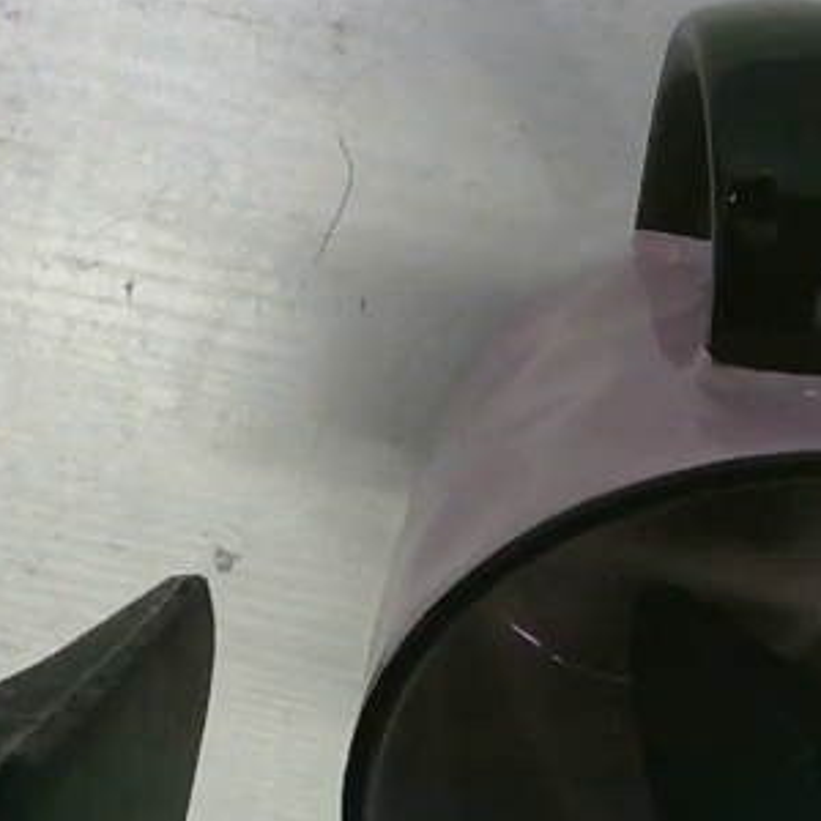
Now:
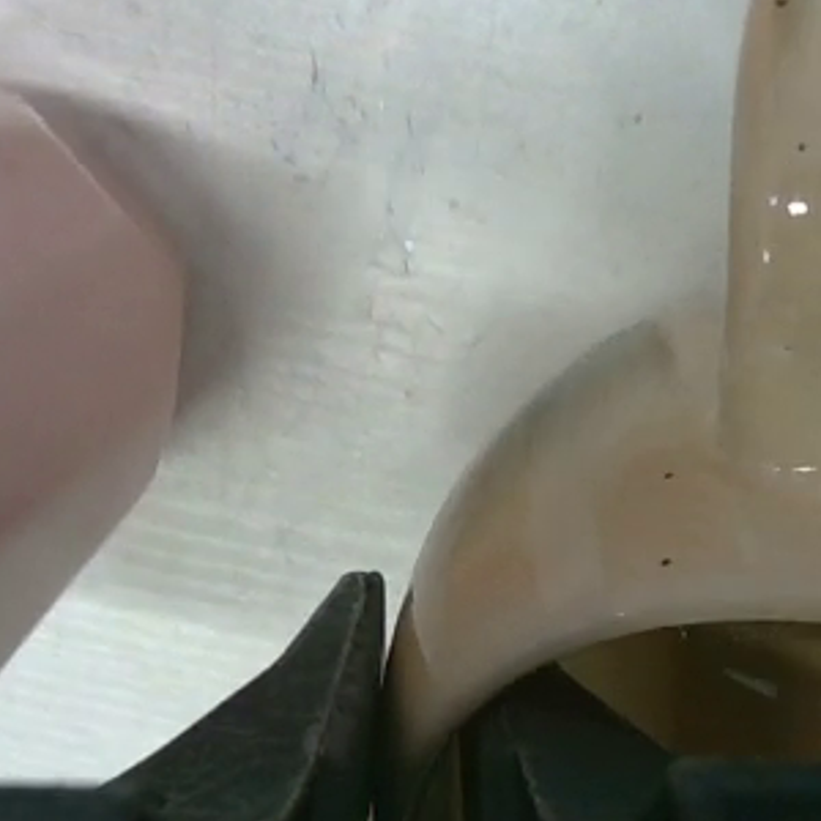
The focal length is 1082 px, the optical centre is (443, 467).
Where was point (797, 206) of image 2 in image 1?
moved
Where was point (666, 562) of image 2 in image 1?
moved
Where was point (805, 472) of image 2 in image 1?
moved
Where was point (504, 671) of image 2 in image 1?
on the gripper
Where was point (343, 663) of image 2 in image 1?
on the gripper
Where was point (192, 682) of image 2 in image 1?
out of view
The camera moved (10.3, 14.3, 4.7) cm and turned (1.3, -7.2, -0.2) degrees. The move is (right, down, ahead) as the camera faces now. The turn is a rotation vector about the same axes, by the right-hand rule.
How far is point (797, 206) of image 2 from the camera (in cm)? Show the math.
In image 1: it moved, so can't triangulate
Depth ≈ 7.9 cm
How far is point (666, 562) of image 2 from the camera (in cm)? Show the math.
In image 1: it moved, so can't triangulate
Depth ≈ 8.7 cm
